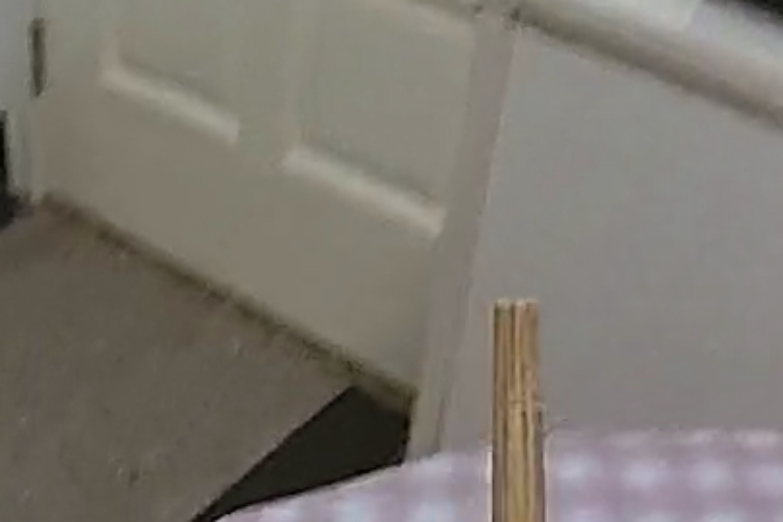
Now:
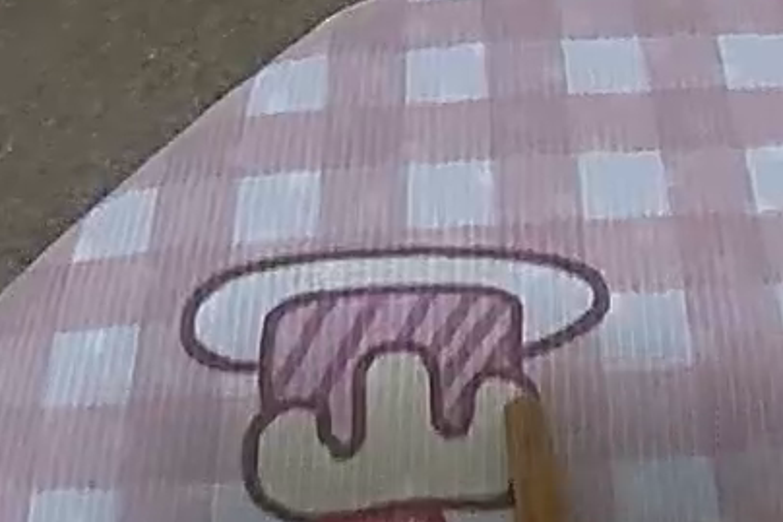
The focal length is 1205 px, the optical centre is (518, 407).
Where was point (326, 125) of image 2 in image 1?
out of view
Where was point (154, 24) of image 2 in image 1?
[26, 393]
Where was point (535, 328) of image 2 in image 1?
out of view
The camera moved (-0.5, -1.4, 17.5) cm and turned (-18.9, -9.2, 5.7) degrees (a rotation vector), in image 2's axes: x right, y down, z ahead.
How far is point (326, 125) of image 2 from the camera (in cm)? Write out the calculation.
Match in image 1: out of view, so can't triangulate
Depth ≈ 17.0 cm
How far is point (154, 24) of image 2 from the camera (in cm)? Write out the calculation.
Match in image 1: (26, 393)
Lens distortion: too large to triangulate
Depth ≈ 120.0 cm
